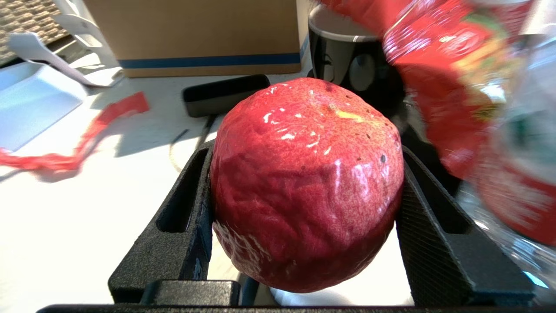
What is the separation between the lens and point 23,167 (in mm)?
310

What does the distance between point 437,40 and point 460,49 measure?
1.7 cm

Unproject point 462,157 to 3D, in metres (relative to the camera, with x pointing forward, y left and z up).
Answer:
(0.205, -0.135, 0.000)

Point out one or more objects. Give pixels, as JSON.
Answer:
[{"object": "red-labelled clear bottle", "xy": [524, 180]}, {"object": "cardboard box", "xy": [195, 34]}, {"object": "glossy red apple", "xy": [304, 183]}, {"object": "red strip", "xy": [87, 134]}, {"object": "black cup", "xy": [347, 57]}]

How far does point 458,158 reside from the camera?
8.17 inches

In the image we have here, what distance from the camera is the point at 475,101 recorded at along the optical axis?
19.0 centimetres

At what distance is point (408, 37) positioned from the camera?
8.19 inches

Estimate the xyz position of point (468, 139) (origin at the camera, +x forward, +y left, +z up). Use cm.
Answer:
(20.0, -13.6, 1.3)

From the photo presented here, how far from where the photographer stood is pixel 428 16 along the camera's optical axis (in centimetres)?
20.8

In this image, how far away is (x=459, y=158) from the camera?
0.21 metres

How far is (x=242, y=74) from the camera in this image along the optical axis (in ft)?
1.42

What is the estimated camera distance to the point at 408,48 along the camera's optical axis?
8.12 inches
